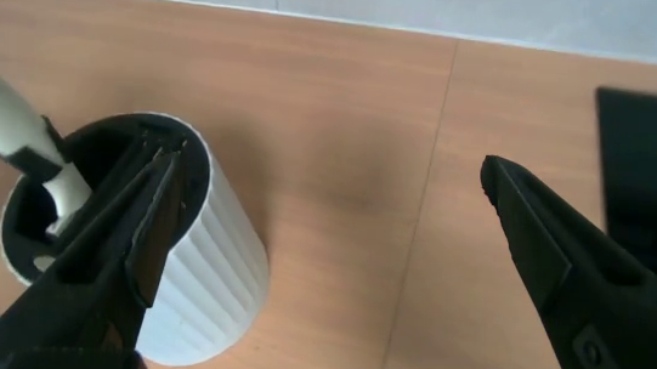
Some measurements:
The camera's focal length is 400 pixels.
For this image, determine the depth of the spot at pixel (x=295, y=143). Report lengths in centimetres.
57 cm
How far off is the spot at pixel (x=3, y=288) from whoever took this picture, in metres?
0.46 m
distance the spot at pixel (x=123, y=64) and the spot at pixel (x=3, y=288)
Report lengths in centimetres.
44 cm
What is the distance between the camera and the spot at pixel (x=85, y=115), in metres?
0.64 m
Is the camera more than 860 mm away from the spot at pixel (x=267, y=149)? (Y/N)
N
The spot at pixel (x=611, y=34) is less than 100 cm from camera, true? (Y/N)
Y
